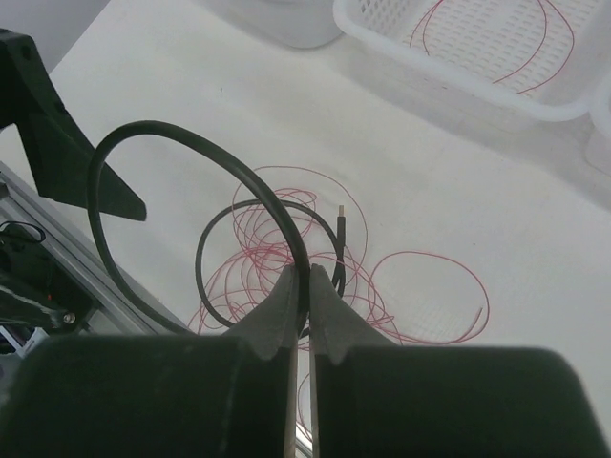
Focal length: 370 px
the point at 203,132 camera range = 50.5 centimetres
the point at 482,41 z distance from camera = 44.8 centimetres
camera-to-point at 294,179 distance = 45.8 centimetres
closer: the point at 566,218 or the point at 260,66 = the point at 566,218
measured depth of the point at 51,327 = 44.7 centimetres
